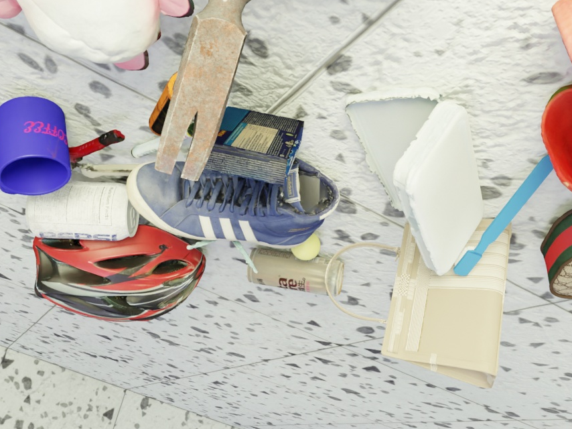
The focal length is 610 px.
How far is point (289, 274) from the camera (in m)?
0.877
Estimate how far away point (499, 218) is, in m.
0.613
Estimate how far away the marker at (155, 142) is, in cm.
70.3
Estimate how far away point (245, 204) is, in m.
0.642
